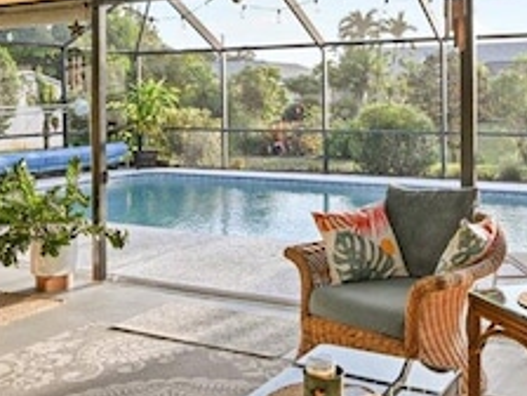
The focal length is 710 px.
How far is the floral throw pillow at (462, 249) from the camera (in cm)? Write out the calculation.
Endpoints: (435, 273), (491, 220)
Actual span ≈ 35.1 cm
Span in the image = √((491 - 435)² + (273 - 220)²) = 77 px
Depth = focal length × actual span / span in the image = 710 × 35.1 / 77 = 323.6 cm
